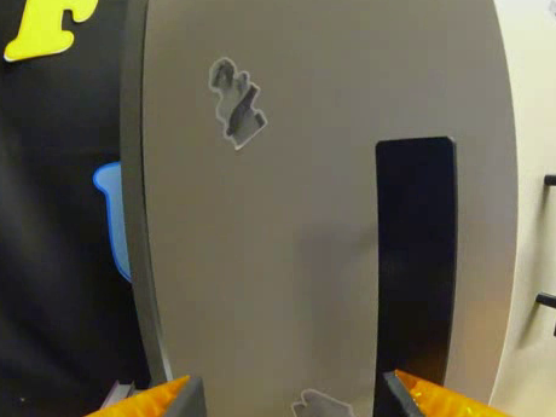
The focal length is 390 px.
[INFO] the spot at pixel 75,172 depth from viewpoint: 745 mm
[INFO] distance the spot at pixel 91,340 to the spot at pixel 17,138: 542 mm
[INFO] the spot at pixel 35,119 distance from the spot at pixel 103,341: 587 mm
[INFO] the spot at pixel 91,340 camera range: 774 mm
